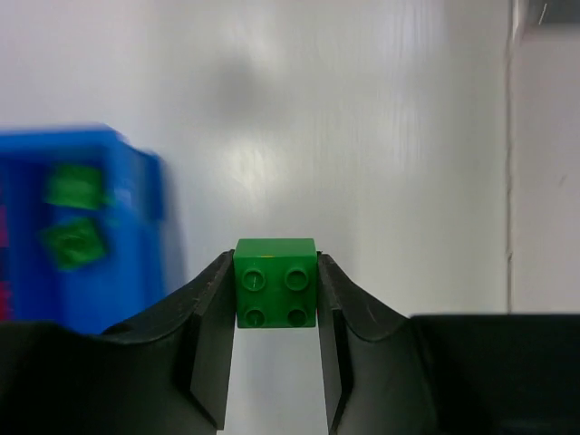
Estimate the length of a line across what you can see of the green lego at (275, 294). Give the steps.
Physical size ≈ 3.3 cm
Endpoints: (275, 238), (275, 327)
Size in the image = 327 - 238 = 89 px
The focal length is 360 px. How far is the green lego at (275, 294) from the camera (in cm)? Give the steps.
Depth = focal length * physical size / size in the image = 360 * 3.3 / 89 = 13.3 cm
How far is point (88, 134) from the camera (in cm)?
20.4
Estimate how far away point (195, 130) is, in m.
0.29
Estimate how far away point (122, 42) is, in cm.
28.0
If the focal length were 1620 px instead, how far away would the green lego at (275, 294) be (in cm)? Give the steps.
Depth = focal length * physical size / size in the image = 1620 * 3.3 / 89 = 60.1 cm
